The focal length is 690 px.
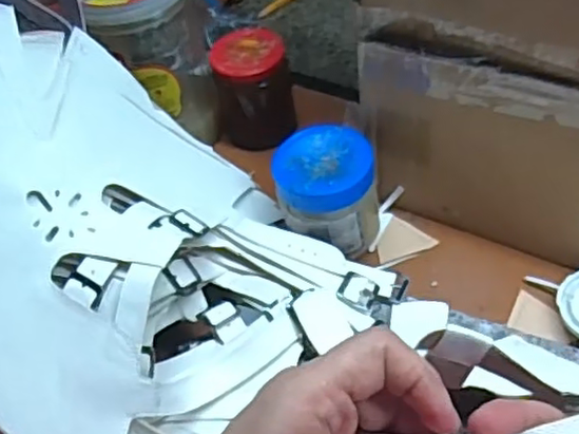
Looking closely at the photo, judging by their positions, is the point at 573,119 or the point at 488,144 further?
the point at 488,144

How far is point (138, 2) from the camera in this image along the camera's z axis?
0.547 metres

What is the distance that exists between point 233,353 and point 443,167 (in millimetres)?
211

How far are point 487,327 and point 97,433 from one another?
0.861 ft

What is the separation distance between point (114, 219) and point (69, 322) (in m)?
0.072

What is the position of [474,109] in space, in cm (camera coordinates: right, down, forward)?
(12.8, -7.5, 47.1)

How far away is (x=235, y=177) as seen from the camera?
0.563 metres

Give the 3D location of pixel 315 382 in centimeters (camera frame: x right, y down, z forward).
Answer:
(1.0, 5.6, 23.8)

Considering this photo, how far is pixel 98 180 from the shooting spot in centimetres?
46.5

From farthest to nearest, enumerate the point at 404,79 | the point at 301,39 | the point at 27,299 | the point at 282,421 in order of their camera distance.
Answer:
the point at 301,39 > the point at 404,79 > the point at 27,299 > the point at 282,421

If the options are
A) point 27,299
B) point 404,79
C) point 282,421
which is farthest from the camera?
point 404,79

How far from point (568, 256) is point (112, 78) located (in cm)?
36.1

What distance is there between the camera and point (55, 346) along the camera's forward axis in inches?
16.48

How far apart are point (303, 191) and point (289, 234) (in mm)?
40

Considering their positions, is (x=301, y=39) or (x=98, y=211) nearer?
(x=98, y=211)

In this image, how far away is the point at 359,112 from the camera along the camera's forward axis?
1.749 feet

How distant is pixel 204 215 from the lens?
50.7cm

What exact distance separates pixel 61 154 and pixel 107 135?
3.7 cm

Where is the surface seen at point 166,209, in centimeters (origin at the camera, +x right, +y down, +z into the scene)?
(-8.4, -0.6, 48.3)

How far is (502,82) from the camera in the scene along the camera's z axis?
44.6cm

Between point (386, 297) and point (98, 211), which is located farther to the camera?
point (386, 297)

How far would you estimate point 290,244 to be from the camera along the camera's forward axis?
0.516 metres

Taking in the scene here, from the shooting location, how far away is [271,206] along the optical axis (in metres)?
0.576
